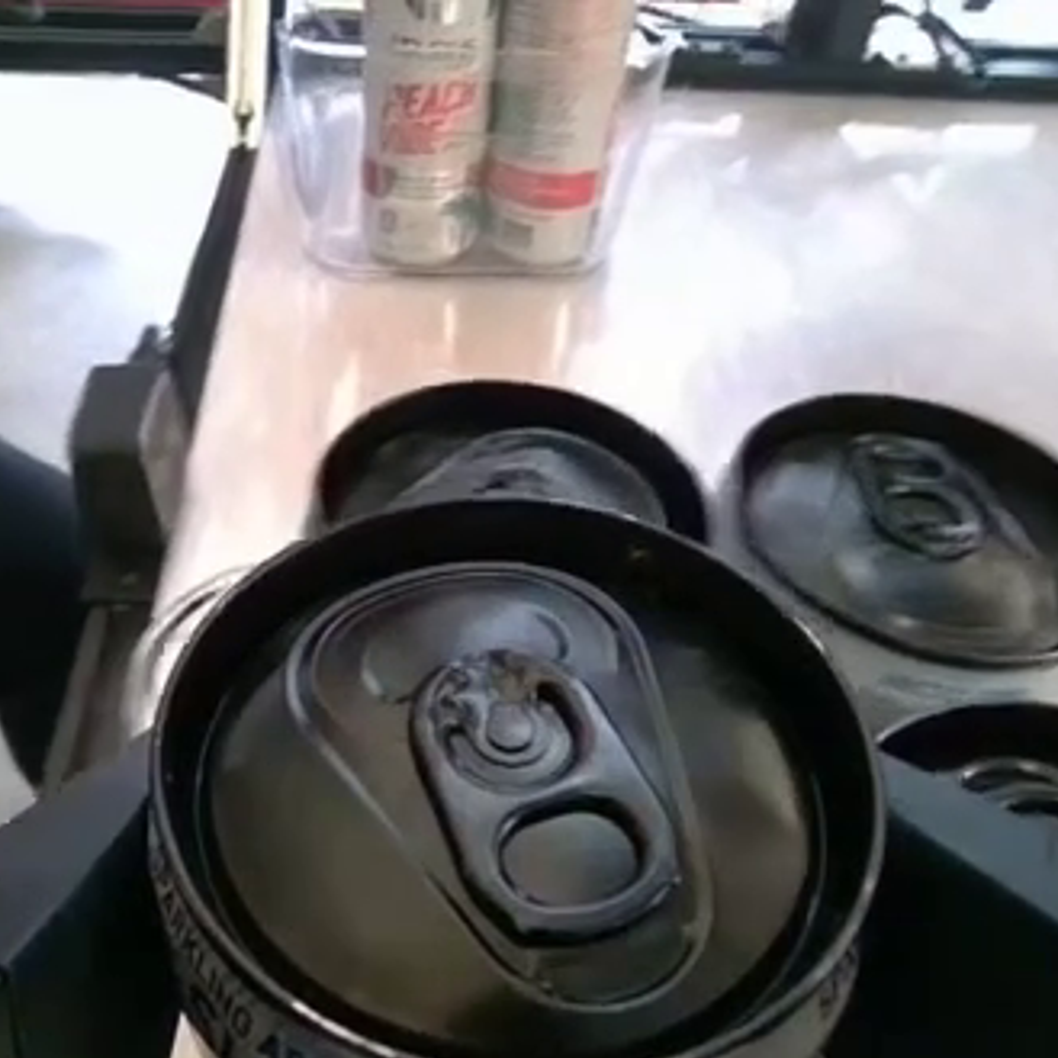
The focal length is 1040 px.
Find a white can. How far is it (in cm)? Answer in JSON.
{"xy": [445, 149], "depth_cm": 44.7}
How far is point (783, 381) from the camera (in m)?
0.450
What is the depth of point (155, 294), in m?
1.887
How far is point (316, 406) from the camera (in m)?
0.427
